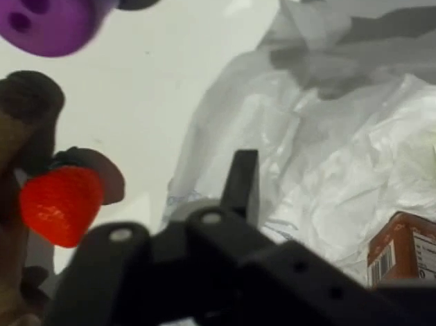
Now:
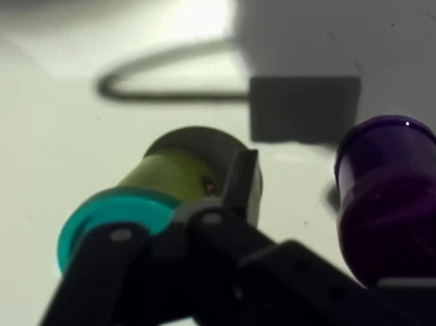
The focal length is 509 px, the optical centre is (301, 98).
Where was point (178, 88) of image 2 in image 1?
out of view
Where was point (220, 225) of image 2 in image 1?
on the gripper
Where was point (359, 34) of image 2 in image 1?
out of view
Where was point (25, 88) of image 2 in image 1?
out of view
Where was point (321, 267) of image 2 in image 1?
on the gripper
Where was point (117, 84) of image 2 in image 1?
out of view
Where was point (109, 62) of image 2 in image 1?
out of view
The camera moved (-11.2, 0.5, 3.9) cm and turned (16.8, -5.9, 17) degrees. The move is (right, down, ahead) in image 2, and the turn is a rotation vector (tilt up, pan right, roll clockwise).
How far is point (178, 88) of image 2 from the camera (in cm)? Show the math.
Same point in image 1: out of view, so can't triangulate
Estimated depth ~ 20.5 cm
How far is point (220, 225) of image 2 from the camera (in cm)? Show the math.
Same point in image 1: it moves with the camera, so can't triangulate
Estimated depth ~ 11.3 cm
